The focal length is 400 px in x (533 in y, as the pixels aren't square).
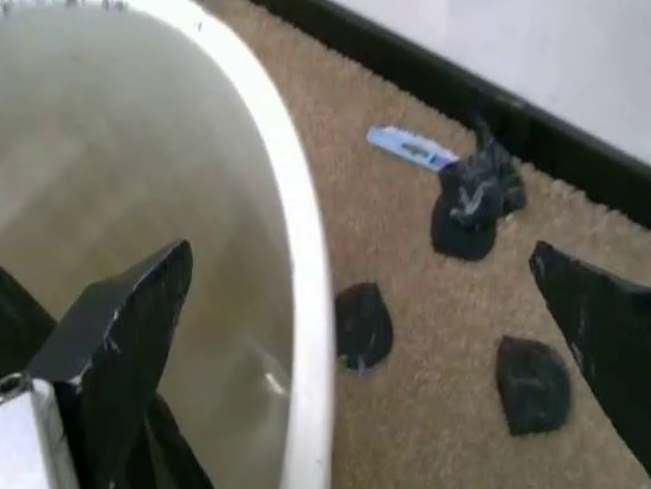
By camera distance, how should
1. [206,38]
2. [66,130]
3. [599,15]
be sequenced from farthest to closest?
[599,15], [66,130], [206,38]

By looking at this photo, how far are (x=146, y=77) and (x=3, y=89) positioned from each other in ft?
0.253

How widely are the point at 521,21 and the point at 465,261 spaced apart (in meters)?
0.163

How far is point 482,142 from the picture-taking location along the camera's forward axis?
423 millimetres

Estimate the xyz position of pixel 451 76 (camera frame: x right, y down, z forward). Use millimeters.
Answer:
(127, -128, 409)

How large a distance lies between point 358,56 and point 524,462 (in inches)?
13.94

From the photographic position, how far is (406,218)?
1.361 ft

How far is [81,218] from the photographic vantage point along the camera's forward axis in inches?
9.13

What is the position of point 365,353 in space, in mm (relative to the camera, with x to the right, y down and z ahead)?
(36, 75, 371)

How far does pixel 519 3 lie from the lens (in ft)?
1.081

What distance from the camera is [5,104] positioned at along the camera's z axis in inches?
7.77

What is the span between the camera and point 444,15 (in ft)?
1.243

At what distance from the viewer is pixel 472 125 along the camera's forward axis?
1.409 feet

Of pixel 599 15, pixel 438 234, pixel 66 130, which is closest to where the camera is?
pixel 66 130

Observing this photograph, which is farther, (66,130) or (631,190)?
(631,190)

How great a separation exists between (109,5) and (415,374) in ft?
1.002

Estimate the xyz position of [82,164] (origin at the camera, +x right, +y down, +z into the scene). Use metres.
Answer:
(-0.136, -0.034, 0.219)

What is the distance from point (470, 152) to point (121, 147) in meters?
0.343

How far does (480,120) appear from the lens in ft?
1.371

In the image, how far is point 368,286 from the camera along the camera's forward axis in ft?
1.291

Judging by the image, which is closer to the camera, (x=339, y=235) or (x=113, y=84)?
(x=113, y=84)

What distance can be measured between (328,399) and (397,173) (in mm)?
356

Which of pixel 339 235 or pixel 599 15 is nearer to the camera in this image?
pixel 599 15
